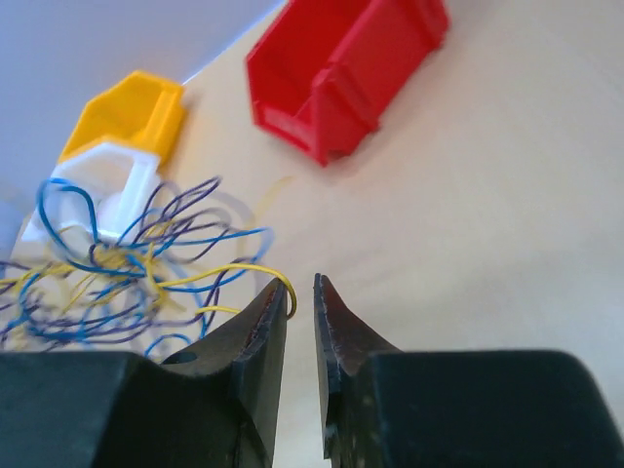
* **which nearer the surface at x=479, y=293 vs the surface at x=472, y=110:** the surface at x=479, y=293
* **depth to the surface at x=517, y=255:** 22.8 cm
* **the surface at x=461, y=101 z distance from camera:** 29.6 cm
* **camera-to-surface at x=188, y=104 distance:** 57.4 cm
